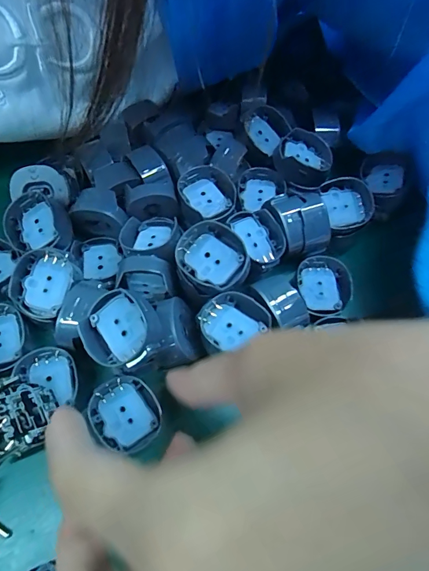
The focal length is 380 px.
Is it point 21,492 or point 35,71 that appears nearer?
point 21,492

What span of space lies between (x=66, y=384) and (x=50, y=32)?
14.7 centimetres

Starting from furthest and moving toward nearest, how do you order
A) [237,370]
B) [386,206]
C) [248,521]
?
[386,206], [237,370], [248,521]

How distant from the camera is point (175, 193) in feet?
0.585

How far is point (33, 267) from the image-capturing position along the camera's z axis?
16.0 cm

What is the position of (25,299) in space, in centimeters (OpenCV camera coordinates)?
(-7.8, 0.6, 15.7)

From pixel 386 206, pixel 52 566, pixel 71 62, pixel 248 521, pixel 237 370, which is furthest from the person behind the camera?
pixel 386 206

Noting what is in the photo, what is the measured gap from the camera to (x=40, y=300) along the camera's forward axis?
158mm

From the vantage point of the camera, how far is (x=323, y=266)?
0.182 m

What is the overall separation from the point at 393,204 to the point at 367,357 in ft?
0.431

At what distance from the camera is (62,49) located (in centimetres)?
16.9

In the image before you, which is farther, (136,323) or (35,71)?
(35,71)

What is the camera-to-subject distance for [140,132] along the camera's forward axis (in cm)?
20.1

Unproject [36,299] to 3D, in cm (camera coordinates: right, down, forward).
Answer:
(-7.4, 0.6, 15.8)

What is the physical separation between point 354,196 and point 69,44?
5.71 inches

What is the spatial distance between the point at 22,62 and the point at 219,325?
14.5cm

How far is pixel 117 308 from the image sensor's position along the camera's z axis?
14.0 cm

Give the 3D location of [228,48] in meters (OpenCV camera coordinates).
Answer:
(0.007, -0.112, 0.185)

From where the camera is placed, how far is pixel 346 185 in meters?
0.189

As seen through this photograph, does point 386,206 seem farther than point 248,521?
Yes

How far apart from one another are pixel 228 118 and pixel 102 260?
113 millimetres

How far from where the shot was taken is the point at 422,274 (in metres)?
0.105
